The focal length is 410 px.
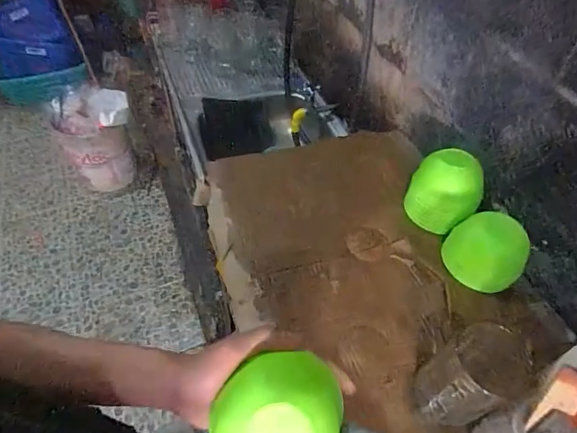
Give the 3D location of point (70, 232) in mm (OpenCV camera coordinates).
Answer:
(-948, 68, 1760)

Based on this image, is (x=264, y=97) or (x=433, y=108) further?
(x=264, y=97)

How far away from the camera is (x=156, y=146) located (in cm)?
205.4

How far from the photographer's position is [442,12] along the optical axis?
0.657 m

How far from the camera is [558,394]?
12.05 inches

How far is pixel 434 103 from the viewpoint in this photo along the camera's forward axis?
722 mm

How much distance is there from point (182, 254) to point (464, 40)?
137.5 cm

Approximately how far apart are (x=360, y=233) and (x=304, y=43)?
0.661m

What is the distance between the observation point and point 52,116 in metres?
1.771

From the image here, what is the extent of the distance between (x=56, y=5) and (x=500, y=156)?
2522 mm

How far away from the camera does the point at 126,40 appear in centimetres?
222.8

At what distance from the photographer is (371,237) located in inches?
25.54

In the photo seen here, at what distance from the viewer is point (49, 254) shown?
1713mm

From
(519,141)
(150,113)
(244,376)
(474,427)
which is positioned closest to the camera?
(244,376)

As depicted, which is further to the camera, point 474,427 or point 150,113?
point 150,113

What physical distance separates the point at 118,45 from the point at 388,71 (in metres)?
1.964

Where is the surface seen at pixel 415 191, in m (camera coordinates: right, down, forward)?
(0.197, -0.038, 0.625)

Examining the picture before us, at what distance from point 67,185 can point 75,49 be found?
868 millimetres

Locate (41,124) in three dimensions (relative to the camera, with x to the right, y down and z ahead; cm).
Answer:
(-128.2, -47.5, 210.3)

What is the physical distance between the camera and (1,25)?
224.4 cm

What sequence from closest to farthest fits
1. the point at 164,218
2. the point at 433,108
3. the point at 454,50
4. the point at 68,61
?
1. the point at 454,50
2. the point at 433,108
3. the point at 164,218
4. the point at 68,61

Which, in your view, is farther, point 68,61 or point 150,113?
point 68,61

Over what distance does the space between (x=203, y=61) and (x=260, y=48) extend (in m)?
0.199
